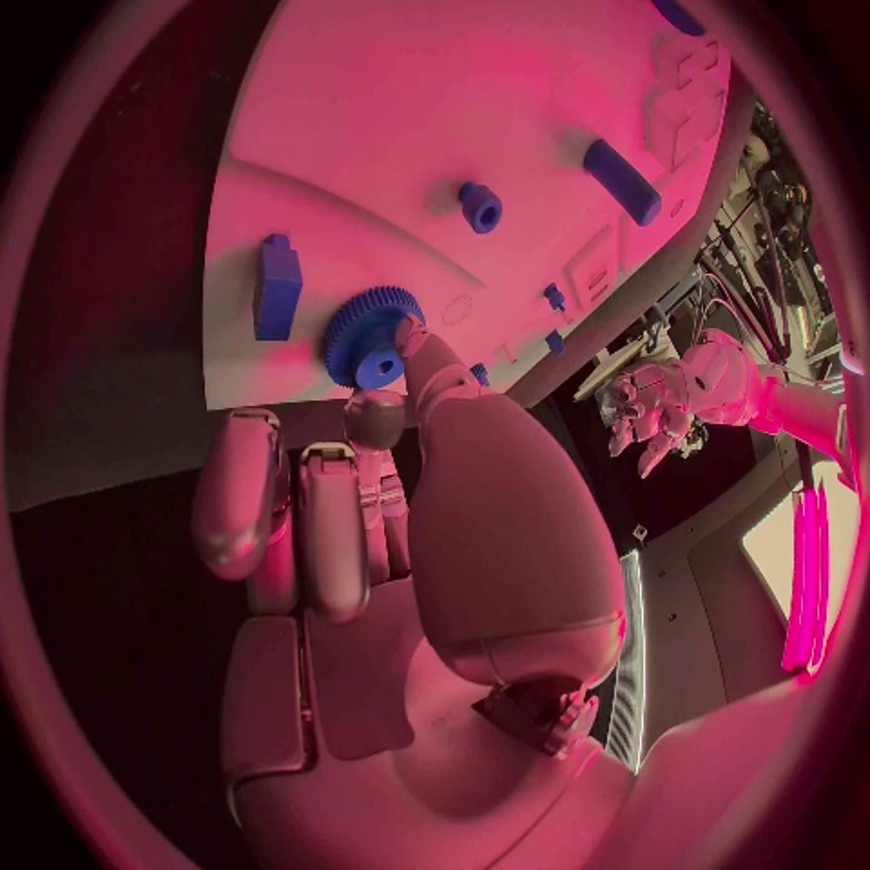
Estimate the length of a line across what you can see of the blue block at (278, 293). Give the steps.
True size ≈ 3.1 cm
Opposite edges: (278, 234), (278, 341)
Size in pixels = 341 - 234 = 107 px
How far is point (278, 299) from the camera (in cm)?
6.0
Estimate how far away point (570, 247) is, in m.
0.148
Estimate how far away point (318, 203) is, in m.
0.064
